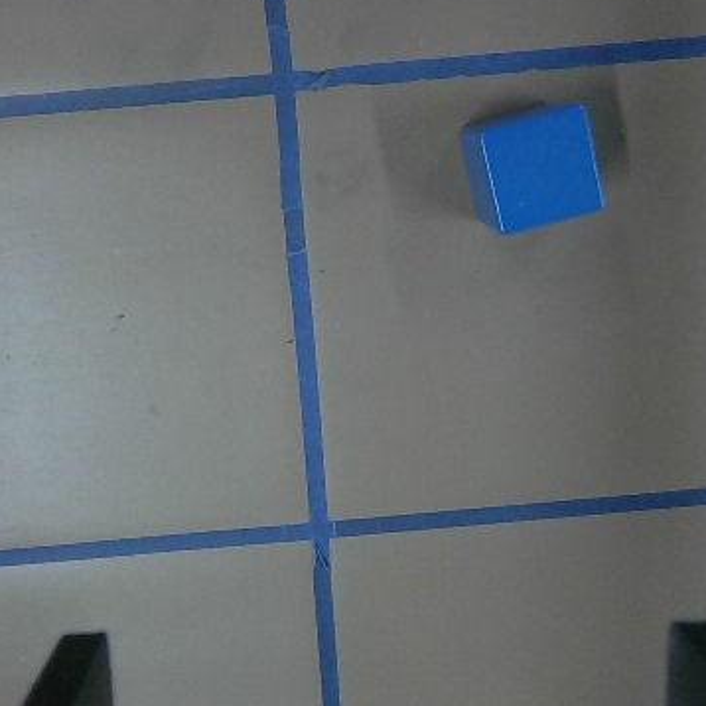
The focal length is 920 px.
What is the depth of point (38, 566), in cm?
50.3
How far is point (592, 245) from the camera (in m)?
0.471
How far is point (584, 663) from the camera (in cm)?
52.7
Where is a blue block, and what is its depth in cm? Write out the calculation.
Location: (529, 160)
Edges: (472, 183), (595, 154)
Span in pixels = √((595 − 472)² + (183 − 154)²) = 126 px
Real span ≈ 5.7 cm
Distance = focal length × real span / span in pixels = 920 × 5.7 / 126 = 41.6 cm
